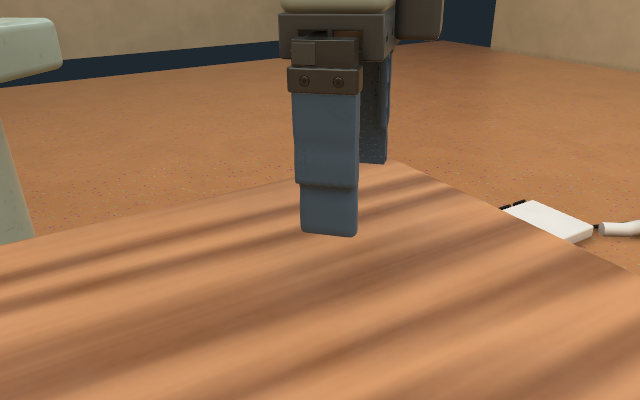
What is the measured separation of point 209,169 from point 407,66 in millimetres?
3228

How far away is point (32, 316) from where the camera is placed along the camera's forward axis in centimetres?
25.5

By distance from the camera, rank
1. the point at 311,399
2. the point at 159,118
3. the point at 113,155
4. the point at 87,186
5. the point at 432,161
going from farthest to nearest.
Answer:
1. the point at 159,118
2. the point at 113,155
3. the point at 432,161
4. the point at 87,186
5. the point at 311,399

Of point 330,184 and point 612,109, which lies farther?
point 612,109

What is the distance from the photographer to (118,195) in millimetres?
2298

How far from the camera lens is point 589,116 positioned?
335.0 cm

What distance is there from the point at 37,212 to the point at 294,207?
215.8cm

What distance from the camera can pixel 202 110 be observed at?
12.056ft

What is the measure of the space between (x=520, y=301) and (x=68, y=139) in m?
3.320

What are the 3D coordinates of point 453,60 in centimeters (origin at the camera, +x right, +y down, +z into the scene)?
(147.4, -154.0, 543.8)

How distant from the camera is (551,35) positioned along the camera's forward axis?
209.82 inches

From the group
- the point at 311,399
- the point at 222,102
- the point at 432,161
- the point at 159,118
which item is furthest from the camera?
the point at 222,102

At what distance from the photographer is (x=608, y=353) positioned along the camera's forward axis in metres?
0.223

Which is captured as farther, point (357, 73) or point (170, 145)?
point (170, 145)

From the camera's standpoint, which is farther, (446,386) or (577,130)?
(577,130)

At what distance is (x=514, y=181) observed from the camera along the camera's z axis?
236.6 centimetres

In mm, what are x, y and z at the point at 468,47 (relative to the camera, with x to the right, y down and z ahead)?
(1895, -1946, 6288)

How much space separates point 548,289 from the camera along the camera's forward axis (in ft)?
0.880

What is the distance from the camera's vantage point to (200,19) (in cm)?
658.7

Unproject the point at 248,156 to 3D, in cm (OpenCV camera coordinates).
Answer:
(-39.9, -24.3, 274.9)

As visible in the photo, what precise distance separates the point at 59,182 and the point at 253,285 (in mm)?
2520

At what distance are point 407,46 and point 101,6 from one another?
3837 millimetres

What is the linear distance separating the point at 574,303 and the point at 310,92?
0.175 metres
